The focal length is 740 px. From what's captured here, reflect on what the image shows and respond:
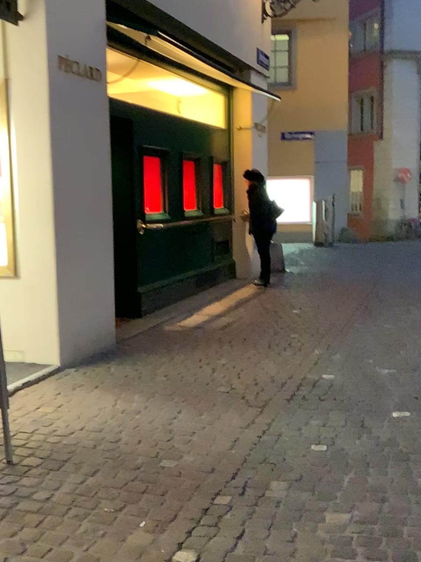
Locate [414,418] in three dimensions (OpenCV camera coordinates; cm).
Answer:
(111, 75, 409)

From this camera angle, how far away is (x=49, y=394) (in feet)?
15.2

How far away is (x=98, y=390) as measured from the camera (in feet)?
15.6

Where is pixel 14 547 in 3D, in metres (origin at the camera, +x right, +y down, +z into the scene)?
(-0.73, 1.00, 2.76)

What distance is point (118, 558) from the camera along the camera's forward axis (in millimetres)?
2701

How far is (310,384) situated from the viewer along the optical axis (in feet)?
16.0

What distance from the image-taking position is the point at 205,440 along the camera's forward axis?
393 cm

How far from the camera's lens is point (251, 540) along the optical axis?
280 centimetres

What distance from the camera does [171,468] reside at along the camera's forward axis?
3.54 meters

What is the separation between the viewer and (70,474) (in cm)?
344

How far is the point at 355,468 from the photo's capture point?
3.45 metres
